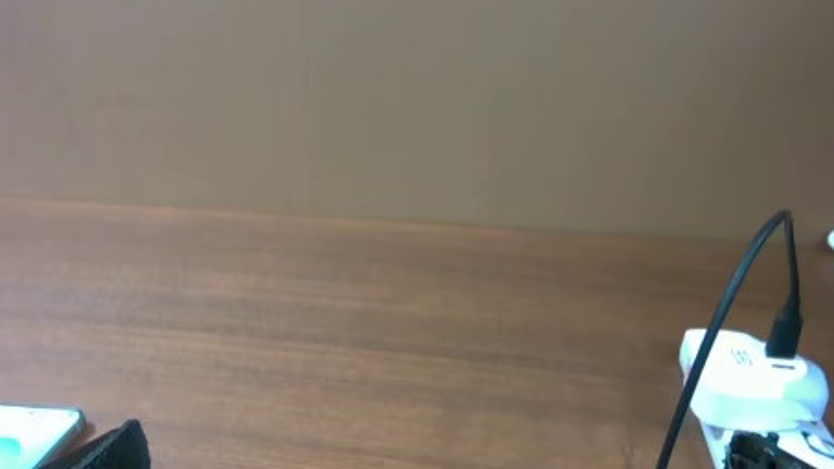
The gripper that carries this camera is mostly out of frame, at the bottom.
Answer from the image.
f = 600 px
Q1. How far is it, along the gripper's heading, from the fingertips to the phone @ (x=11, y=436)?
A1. Approx. 0.19 m.

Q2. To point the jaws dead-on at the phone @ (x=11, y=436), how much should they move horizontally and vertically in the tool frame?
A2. Left 0.25 m, down 0.17 m.

